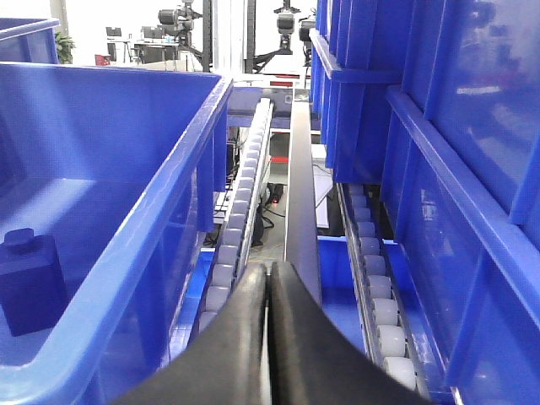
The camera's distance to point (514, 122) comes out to 269 millimeters.
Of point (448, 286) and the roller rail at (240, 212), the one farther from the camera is the roller rail at (240, 212).
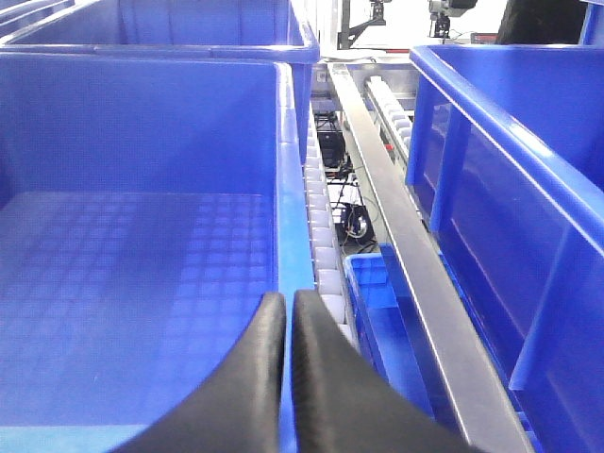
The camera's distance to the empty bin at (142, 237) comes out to 477 millimeters.
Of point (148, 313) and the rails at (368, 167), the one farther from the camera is the rails at (368, 167).
